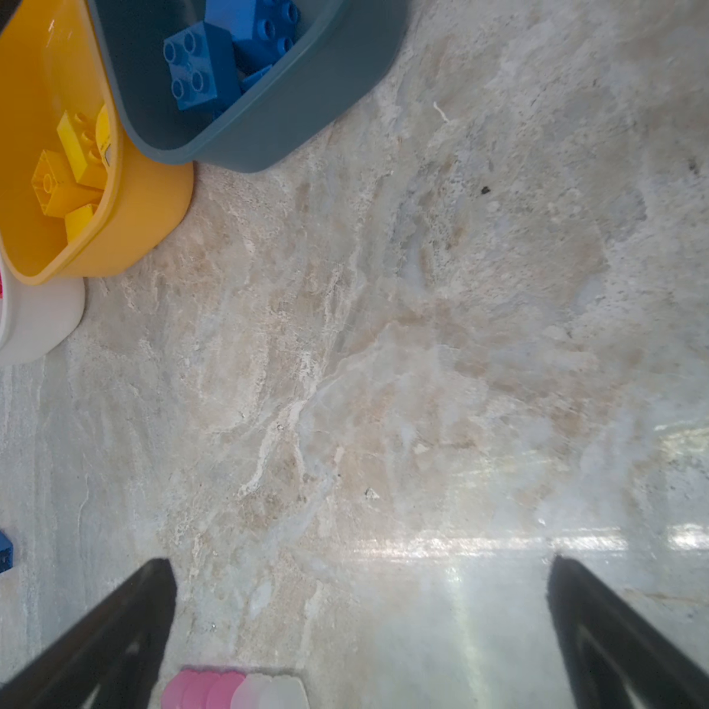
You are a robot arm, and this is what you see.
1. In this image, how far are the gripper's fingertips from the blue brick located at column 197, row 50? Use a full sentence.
The gap from the gripper tips to the blue brick located at column 197, row 50 is around 24.4 cm.
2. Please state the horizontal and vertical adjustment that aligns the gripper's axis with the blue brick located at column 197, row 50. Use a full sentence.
To line the gripper up with the blue brick located at column 197, row 50 in its own frame, it should move 8.3 cm left and 12.7 cm up.
